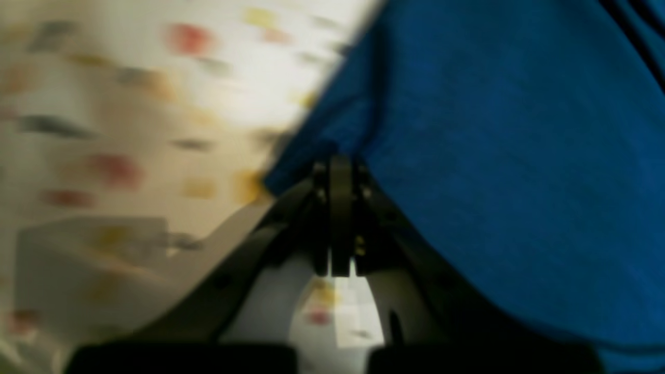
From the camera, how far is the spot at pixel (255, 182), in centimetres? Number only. 11.5
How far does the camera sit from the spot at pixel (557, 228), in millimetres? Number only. 144
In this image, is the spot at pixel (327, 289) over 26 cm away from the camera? nope
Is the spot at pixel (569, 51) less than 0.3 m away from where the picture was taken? yep
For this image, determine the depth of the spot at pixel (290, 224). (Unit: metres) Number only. 0.082
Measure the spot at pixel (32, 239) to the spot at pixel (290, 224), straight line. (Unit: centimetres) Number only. 9.2
